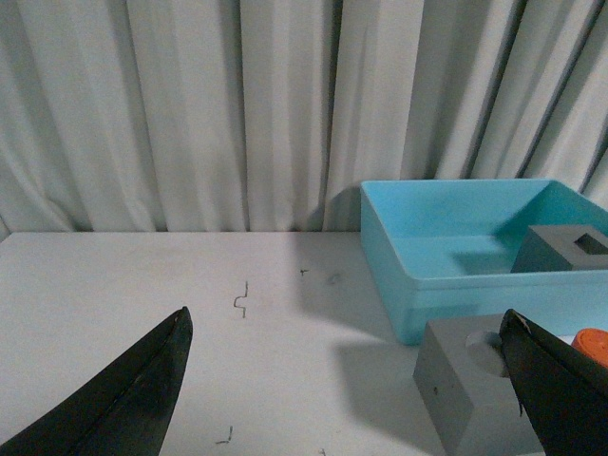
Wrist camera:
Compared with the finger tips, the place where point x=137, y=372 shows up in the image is lower.
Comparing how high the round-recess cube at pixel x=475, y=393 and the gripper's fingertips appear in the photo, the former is lower.
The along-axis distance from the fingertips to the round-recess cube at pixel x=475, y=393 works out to 10.4 centimetres.
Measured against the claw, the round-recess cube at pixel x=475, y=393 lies right.
